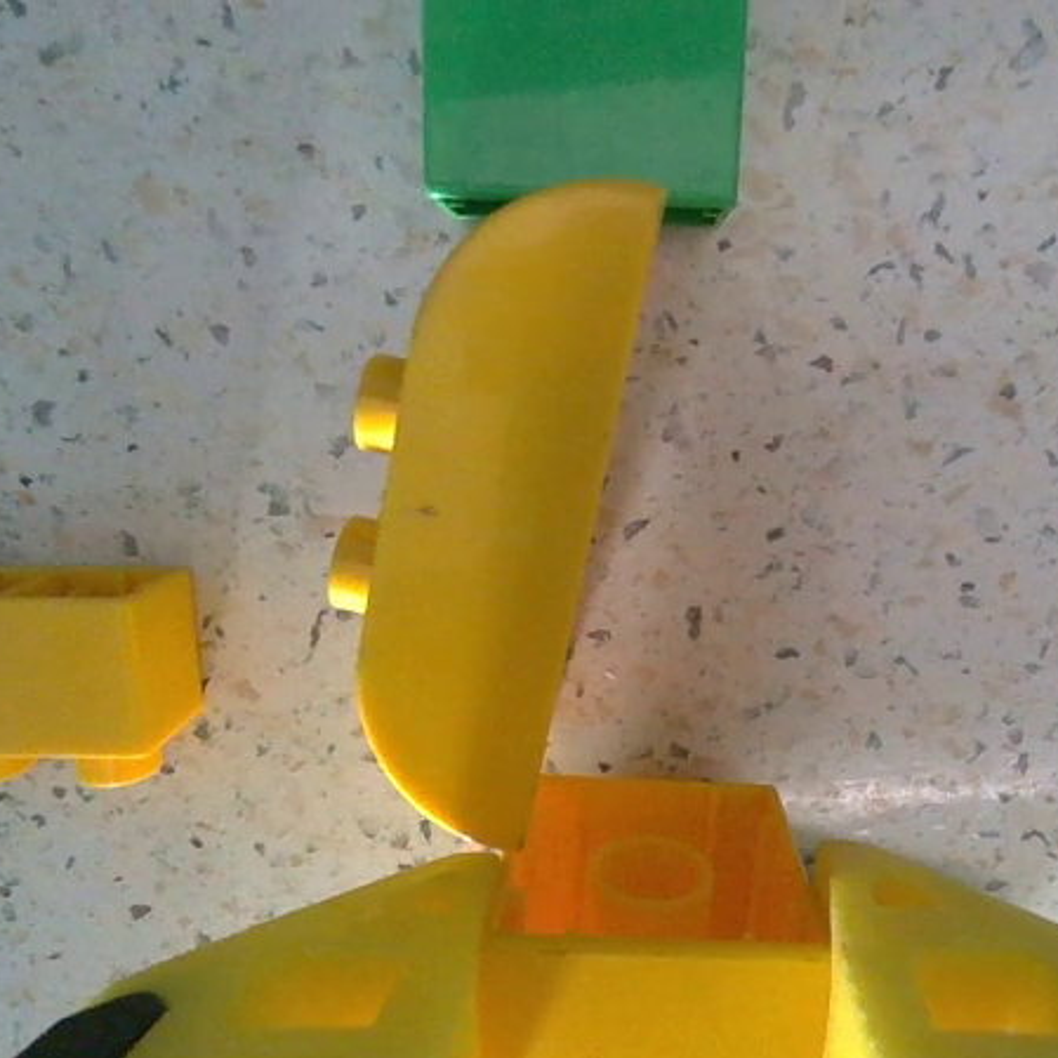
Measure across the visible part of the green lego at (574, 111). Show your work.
Real span ≈ 3.1 cm
Edge pixels: (422, 111), (741, 111)
Apparent span = 741 - 422 = 319 px
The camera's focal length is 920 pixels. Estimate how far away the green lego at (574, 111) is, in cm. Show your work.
Distance = focal length * real span / apparent span = 920 * 3.1 / 319 = 8.9 cm
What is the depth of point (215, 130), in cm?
10.3
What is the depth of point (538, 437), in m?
0.087
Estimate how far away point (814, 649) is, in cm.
11.9
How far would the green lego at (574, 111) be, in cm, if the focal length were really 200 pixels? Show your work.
Distance = focal length * real span / apparent span = 200 * 3.1 / 319 = 1.9 cm
